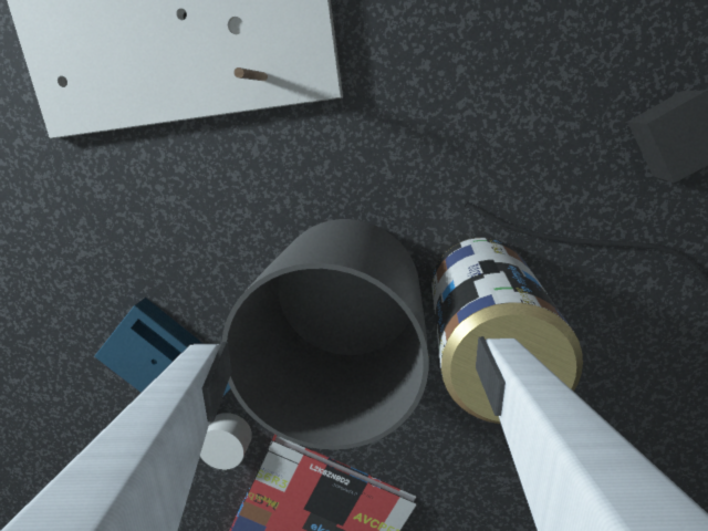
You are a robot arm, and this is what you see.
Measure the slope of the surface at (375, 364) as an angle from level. 88°.
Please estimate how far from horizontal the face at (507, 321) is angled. 1°.
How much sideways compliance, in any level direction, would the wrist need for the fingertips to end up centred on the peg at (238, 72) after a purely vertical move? 10.4 cm.
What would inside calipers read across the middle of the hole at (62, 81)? 0.7 cm.
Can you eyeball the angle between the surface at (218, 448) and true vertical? 90°.
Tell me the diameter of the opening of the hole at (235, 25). 1.0 cm.
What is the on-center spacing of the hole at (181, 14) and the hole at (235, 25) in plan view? 3.5 cm.
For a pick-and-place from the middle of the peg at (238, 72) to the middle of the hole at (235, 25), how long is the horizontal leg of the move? 3.3 cm.
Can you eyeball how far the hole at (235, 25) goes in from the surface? 0.3 cm.
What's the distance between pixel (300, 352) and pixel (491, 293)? 16.1 cm.
